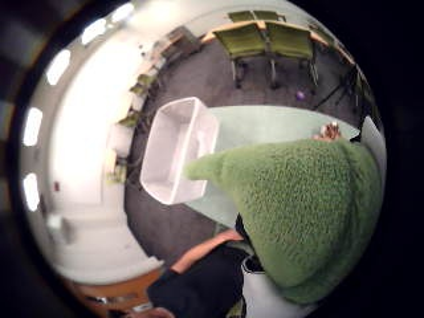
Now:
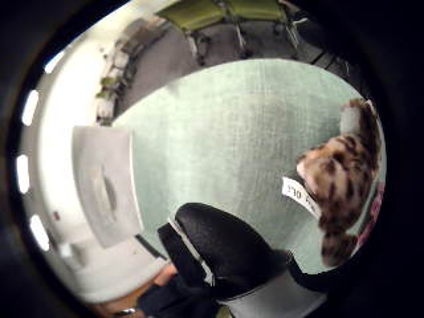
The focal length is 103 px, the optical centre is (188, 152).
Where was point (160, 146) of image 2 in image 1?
[246, 129]
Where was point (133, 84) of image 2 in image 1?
[168, 88]
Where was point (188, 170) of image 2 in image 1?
[263, 140]
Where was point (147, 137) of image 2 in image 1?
[235, 123]
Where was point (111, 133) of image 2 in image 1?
[209, 114]
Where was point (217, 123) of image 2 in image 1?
[277, 123]
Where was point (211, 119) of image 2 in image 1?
[275, 121]
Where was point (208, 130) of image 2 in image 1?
[273, 125]
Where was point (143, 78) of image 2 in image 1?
[179, 86]
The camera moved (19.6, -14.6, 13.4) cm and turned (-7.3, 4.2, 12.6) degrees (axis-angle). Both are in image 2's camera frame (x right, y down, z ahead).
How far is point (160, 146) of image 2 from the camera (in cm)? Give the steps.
Same point in image 1: (246, 129)
Lens distortion: too large to triangulate
Depth ~ 18.1 cm
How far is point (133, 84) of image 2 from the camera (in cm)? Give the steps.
Same point in image 1: (168, 88)
Lens distortion: too large to triangulate
Depth ~ 174.9 cm
